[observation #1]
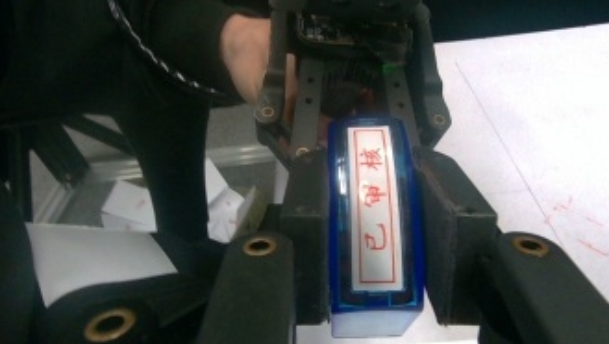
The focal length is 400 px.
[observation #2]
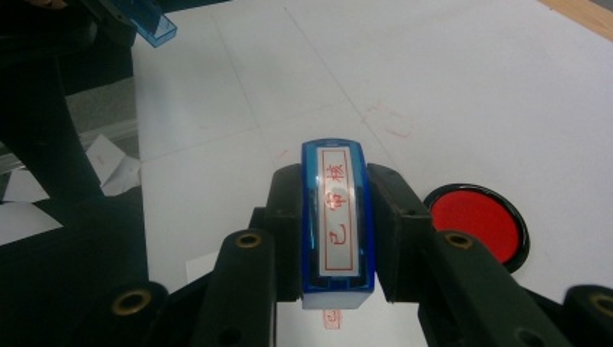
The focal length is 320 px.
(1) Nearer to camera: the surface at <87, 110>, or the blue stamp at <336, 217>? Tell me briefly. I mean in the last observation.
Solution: Closer: the blue stamp at <336, 217>
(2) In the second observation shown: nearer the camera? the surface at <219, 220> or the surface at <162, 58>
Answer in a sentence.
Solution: The surface at <219, 220> sits closer.
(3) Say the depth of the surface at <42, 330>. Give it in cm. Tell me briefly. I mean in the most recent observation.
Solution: 19.5cm or so.
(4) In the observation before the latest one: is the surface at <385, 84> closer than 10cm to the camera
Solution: No.
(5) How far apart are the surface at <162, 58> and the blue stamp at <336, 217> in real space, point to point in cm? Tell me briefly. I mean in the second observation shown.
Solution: About 35.7cm.
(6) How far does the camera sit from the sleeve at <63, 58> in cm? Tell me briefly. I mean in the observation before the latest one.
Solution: Depth: 30.1cm.
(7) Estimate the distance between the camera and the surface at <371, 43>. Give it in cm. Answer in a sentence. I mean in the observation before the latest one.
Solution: I'd estimate 16.7cm.
